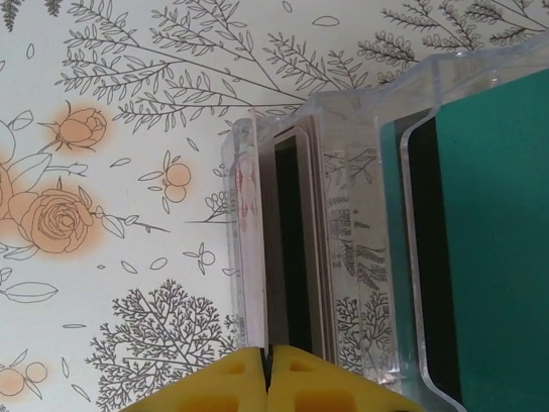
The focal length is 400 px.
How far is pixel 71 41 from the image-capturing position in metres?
0.164

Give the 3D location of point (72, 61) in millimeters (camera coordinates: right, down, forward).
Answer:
(-85, -61, 164)

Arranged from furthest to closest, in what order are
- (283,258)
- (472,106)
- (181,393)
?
1. (283,258)
2. (472,106)
3. (181,393)

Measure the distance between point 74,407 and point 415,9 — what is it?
22.3cm

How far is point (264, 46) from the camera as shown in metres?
0.172

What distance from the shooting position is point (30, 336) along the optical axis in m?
0.153

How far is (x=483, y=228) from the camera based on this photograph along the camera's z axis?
0.094 m

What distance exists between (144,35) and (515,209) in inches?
6.02

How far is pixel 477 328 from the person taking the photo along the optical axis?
0.095 metres

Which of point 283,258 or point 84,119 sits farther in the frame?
point 84,119

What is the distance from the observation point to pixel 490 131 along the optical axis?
9.4cm

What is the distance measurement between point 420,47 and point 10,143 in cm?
18.1

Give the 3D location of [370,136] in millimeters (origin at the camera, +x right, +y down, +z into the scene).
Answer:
(41, -30, 171)

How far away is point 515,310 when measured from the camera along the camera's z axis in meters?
0.088

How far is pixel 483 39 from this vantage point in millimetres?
181

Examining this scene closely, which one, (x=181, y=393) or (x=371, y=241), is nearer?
(x=181, y=393)

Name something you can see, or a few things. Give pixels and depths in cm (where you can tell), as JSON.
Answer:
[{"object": "pale card", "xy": [256, 248]}, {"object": "dark card", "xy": [295, 248], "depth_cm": 11.4}, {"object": "clear plastic stand", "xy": [368, 228]}, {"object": "teal card", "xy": [510, 259], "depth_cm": 8.9}]
